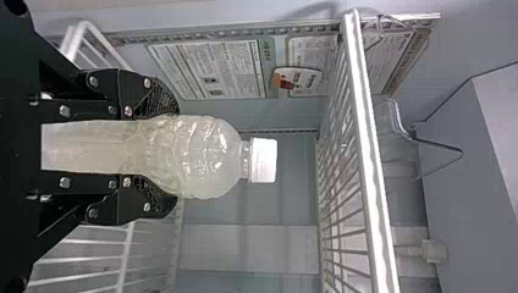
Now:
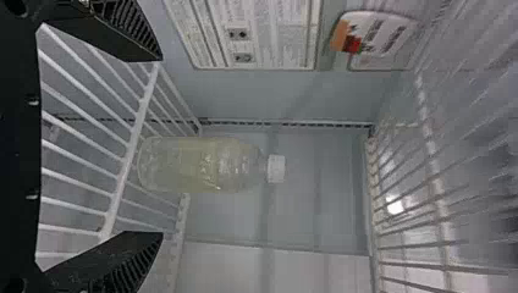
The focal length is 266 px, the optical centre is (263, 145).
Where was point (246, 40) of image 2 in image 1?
[216, 83]
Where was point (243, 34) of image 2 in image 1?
[214, 80]
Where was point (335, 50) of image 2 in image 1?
[277, 87]
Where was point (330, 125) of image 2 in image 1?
[288, 131]
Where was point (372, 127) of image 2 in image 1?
[318, 131]
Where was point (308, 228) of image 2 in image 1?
[274, 209]
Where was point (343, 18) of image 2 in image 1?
[276, 72]
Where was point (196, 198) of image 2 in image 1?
hidden
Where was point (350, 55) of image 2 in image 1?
[287, 89]
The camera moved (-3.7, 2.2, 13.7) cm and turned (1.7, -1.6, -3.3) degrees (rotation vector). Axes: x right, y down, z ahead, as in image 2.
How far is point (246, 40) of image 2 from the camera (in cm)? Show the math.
Same point in image 1: (216, 83)
Lens distortion: small
With the camera's turn undone = (216, 83) rotated by (-1.7, 1.6, 3.3) degrees = (227, 89)
Parallax in y = 89 − 40 = 49 px
Pixels from centre = 89 − 145 = -56 px
Depth = (focal length × move down − pixels from centre × move ahead) ÷ parallax = (266 × 2.2 − (-56) × 13.7) ÷ 49 = (585.2 − (-767.2)) ÷ 49 = 1352.4 ÷ 49 = 27.6 cm
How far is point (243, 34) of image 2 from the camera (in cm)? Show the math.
Same point in image 1: (214, 80)
Lens distortion: small
With the camera's turn undone = (214, 80) rotated by (-1.7, 1.6, 3.3) degrees = (225, 86)
Parallax in y = 86 − 34 = 52 px
Pixels from centre = 86 − 145 = -59 px
Depth = (focal length × move down − pixels from centre × move ahead) ÷ parallax = (266 × 2.2 − (-59) × 13.7) ÷ 52 = (585.2 − (-808.3)) ÷ 52 = 1393.5 ÷ 52 = 26.8 cm
